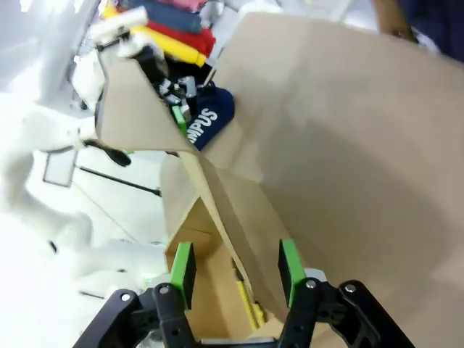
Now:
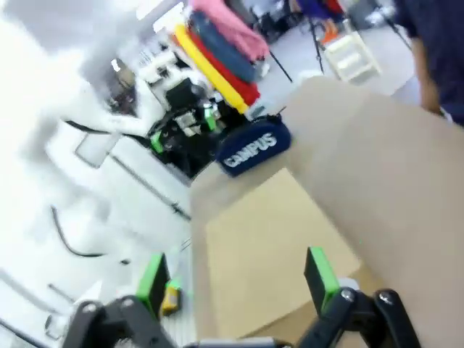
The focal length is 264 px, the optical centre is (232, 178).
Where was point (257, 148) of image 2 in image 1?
[201, 126]
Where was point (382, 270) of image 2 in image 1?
hidden
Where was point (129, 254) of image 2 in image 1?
[122, 263]
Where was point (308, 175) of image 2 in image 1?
[258, 148]
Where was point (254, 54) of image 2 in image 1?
[194, 3]
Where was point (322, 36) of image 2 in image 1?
out of view
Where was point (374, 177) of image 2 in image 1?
[330, 146]
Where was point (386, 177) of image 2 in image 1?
[345, 143]
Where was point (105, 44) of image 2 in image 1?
[55, 46]
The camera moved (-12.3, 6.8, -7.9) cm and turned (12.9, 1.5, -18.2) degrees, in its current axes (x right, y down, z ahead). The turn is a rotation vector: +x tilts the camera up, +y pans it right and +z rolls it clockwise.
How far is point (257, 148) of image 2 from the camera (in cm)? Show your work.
Match in image 1: (201, 126)
Lens distortion: small
With the camera's turn undone = (201, 126) rotated by (-12.9, -1.5, 18.2) degrees = (203, 177)
Parallax in x = 203 - 257 = -54 px
Pixels from centre = 203 - 232 = -29 px
Depth = (focal length * move right - pixels from centre * move ahead) / parallax = (264 * (-12.3) - (-29) * (-7.9)) / (-54) = (-3247.2 - 229.1) / (-54) = -3476.3 / (-54) = 64.4 cm
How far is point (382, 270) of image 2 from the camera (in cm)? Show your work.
Match in image 1: hidden, so can't triangulate
Estimated depth: about 28.2 cm
